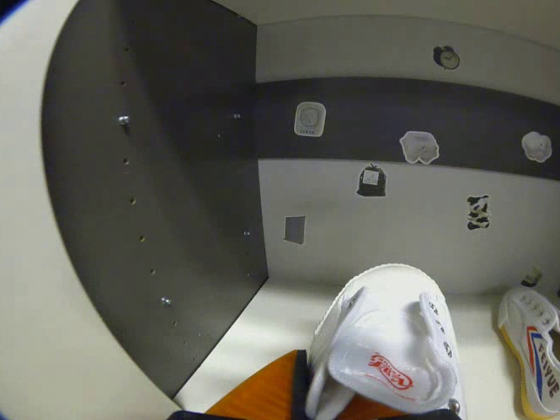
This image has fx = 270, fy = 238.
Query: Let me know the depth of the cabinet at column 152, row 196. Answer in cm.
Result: The cabinet at column 152, row 196 sits about 18 centimeters away.
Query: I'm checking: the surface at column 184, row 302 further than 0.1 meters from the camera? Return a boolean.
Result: true
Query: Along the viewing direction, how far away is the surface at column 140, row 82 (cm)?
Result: Around 14 centimeters.
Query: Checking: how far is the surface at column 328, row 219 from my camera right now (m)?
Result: Its depth is about 0.33 meters.
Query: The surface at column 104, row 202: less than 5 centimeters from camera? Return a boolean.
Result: false
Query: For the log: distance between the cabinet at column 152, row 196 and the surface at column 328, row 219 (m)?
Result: Roughly 0.22 meters.
